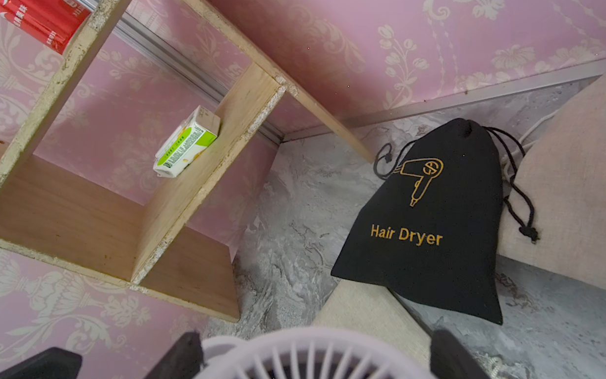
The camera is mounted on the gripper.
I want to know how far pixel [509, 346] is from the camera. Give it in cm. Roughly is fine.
33 centimetres

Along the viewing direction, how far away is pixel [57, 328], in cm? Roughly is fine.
64 centimetres

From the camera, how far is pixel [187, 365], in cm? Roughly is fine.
9 centimetres

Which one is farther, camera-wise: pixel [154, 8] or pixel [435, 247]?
Pixel [154, 8]

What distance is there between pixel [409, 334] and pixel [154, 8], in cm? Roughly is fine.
67 centimetres

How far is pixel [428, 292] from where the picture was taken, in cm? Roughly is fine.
35 centimetres

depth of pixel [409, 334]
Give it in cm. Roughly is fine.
40 centimetres

